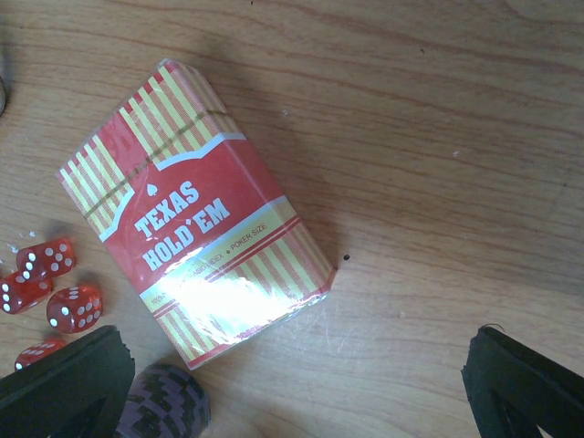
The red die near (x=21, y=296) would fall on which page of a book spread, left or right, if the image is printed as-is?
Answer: left
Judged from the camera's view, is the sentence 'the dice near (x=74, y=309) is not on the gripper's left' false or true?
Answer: false
